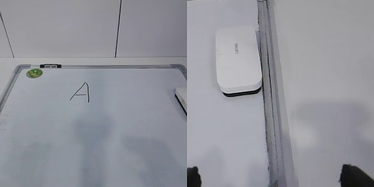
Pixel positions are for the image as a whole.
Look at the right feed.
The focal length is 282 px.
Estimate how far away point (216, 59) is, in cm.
39.8
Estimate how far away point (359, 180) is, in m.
0.103
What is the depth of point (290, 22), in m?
0.512
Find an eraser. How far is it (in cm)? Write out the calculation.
Location: (238, 58)
Endpoints: (215, 63), (260, 59)
Span in pixels = sqrt((260 - 215)^2 + (63 - 59)^2) = 45 px
Actual span: about 6.2 cm
Depth = focal length * actual span / span in pixels = 282 * 6.2 / 45 = 38.9 cm
